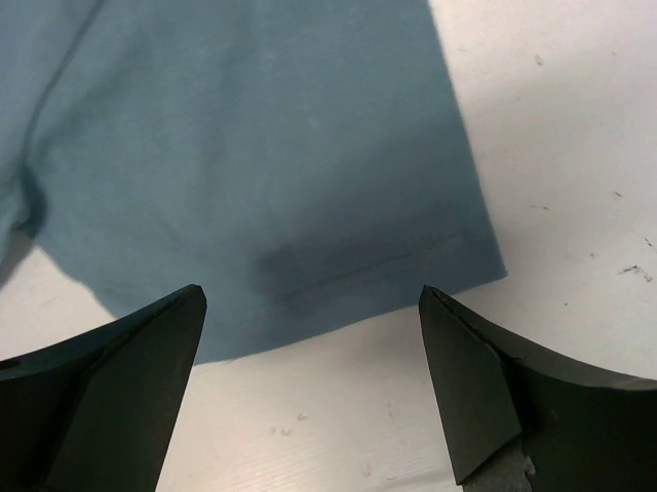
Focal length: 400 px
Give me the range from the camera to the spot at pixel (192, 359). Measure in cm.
approximately 14.0 cm
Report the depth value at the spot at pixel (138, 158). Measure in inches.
approximately 7.0 in
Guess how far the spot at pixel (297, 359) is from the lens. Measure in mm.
approximately 211 mm
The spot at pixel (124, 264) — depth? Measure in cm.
approximately 19.9 cm
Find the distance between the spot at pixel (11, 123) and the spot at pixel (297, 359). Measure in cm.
approximately 17.2 cm
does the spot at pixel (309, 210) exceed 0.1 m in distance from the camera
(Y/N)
Y
